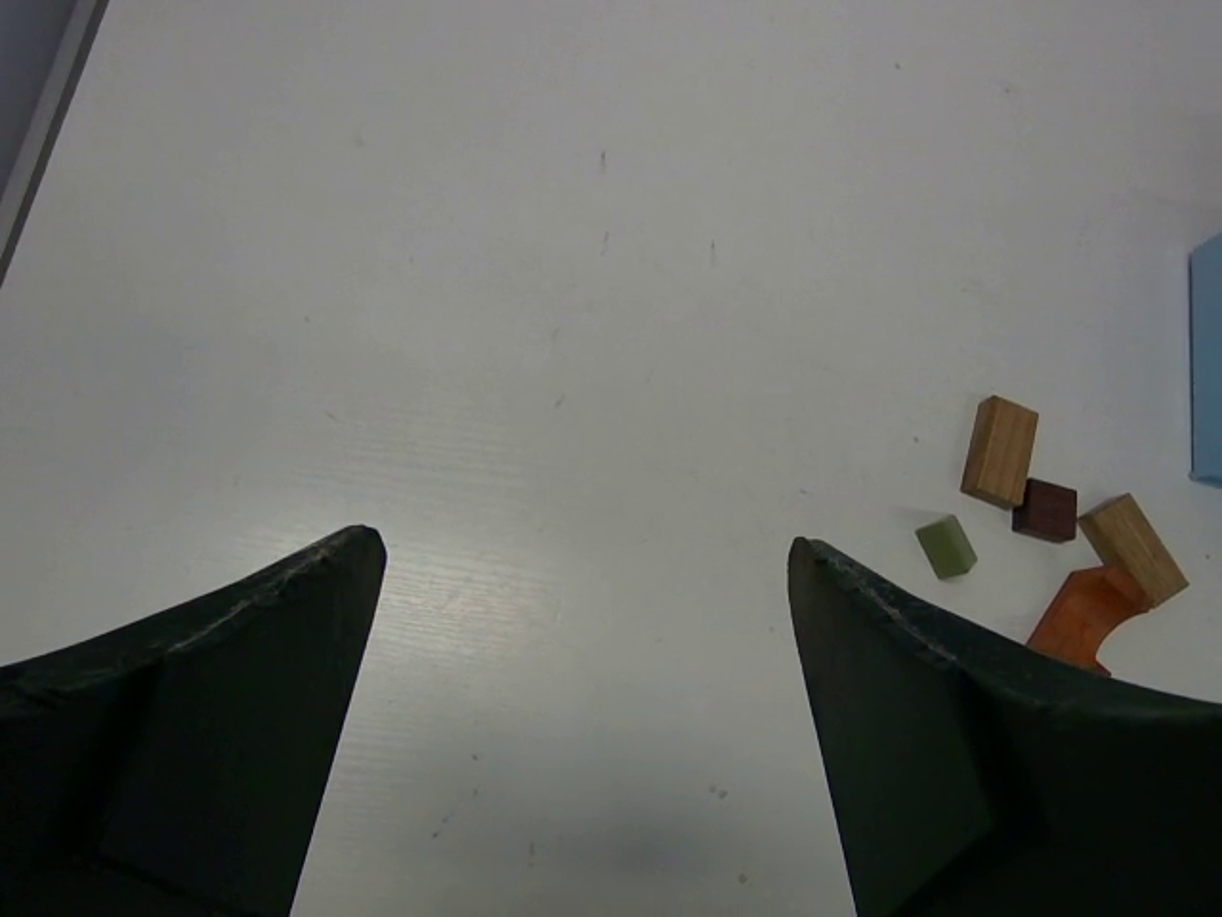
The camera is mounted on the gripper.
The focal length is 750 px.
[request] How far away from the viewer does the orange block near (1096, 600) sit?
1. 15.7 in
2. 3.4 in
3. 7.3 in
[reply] 1. 15.7 in
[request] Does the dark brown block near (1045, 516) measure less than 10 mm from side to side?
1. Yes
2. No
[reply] 2. No
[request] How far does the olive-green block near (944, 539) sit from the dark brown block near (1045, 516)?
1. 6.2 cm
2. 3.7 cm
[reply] 1. 6.2 cm
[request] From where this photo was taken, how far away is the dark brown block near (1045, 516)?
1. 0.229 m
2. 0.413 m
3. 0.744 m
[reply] 2. 0.413 m
